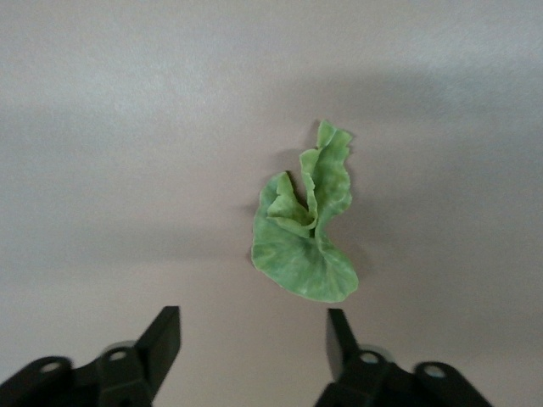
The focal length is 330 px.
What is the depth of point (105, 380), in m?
0.097
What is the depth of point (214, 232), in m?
0.274
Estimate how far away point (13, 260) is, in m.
0.288
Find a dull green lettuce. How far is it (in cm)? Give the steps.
Location: (293, 250)
Endpoints: (255, 215), (344, 210)
Size in the image = √((344 − 255)² + (215 − 210)²) = 89 px
Actual size ≈ 7.1 cm
Distance from the camera = focal length × actual size / size in the image = 330 × 7.1 / 89 = 26.3 cm
